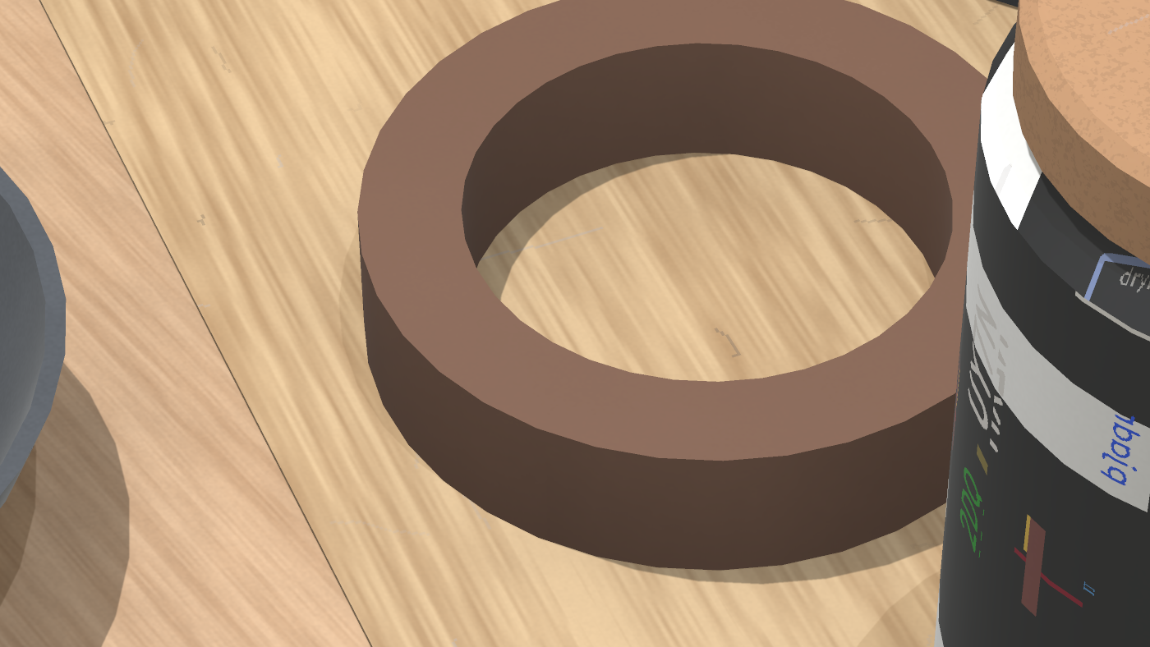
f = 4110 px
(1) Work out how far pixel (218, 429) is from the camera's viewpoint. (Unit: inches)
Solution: 25.1
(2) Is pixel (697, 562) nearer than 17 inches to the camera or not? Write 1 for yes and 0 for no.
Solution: 0
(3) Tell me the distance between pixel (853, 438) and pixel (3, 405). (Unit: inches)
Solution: 4.9
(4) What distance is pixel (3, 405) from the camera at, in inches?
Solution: 23.9
